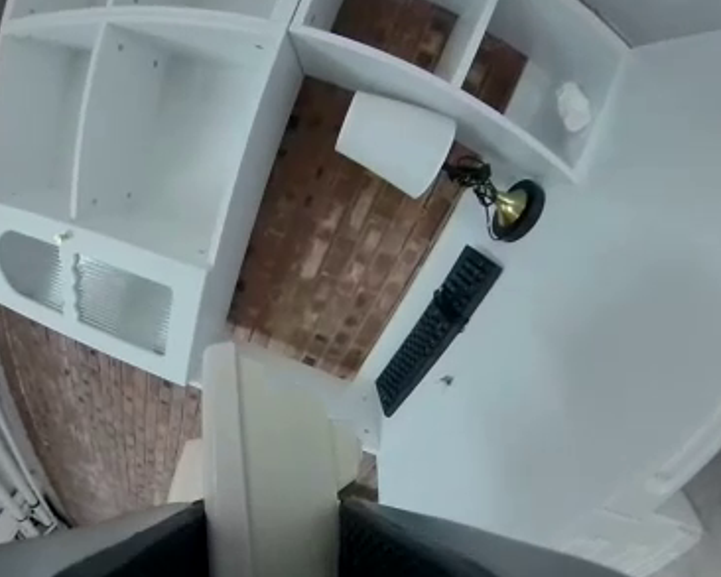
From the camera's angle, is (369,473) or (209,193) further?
(369,473)

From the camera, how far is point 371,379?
33.52 inches

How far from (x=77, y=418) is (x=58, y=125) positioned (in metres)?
1.403

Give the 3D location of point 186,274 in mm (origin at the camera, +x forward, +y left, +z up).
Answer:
(480, 307, 37)

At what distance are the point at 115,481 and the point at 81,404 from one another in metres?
0.737

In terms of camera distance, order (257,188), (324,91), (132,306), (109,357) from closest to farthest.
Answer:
(132,306) → (257,188) → (324,91) → (109,357)

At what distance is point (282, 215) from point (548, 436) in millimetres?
728

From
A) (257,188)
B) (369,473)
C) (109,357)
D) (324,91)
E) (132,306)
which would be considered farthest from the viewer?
(369,473)

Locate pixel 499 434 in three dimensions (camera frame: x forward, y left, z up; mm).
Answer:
(415, -221, -206)

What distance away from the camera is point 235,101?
2.018 ft

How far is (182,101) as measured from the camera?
1.958 feet

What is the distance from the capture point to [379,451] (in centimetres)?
67.8

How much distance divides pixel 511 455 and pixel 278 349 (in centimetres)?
72.7

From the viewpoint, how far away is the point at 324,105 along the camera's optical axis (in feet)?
2.289

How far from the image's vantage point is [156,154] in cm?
62.5

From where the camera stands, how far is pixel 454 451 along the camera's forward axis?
0.472 metres

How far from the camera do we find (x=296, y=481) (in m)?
0.081

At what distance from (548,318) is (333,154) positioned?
0.581 m

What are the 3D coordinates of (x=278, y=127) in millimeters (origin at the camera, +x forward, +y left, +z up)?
(591, 151, 340)

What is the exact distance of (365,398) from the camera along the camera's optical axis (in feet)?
2.751

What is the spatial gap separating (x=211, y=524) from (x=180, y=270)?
1.678 ft

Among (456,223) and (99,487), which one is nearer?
(456,223)

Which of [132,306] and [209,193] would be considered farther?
[209,193]
